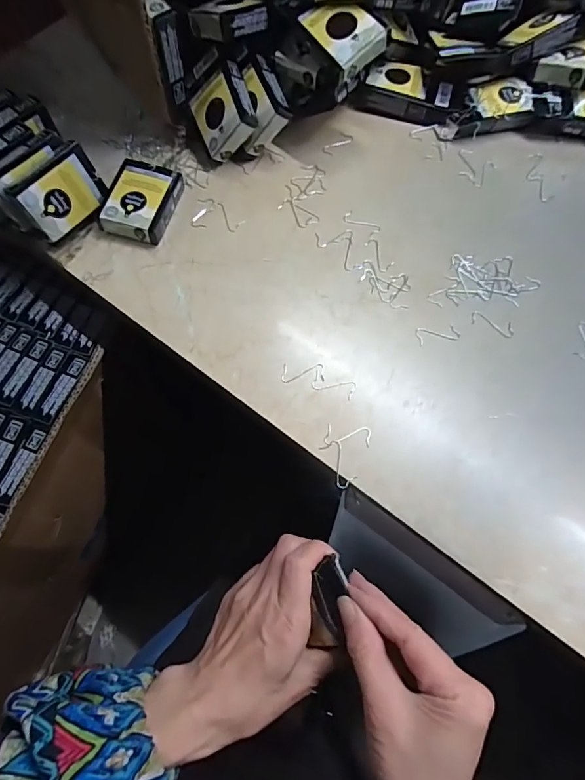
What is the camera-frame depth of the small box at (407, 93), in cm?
45.0
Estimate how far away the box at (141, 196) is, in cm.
40.3
